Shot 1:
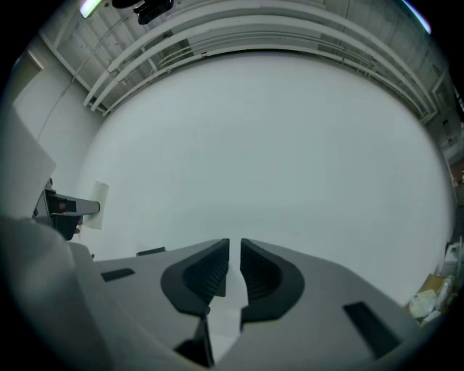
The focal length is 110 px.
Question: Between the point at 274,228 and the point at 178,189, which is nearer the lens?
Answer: The point at 274,228.

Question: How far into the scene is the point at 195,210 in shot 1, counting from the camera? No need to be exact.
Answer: Roughly 10in.

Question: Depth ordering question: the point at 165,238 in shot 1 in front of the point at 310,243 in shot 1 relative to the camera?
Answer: No.

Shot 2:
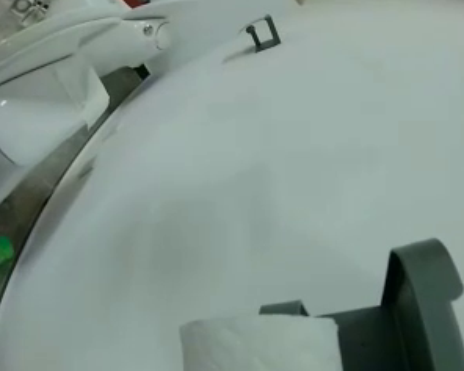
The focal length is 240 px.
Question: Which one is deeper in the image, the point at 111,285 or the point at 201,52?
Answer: The point at 201,52.

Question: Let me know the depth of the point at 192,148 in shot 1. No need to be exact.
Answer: Roughly 12in.

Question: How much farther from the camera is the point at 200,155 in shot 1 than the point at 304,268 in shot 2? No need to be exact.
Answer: 4in.

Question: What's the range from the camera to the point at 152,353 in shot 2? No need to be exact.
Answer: Roughly 8in.

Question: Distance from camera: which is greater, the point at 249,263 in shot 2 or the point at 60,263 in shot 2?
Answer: The point at 60,263 in shot 2.

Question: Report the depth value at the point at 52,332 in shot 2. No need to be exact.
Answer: Roughly 13in.

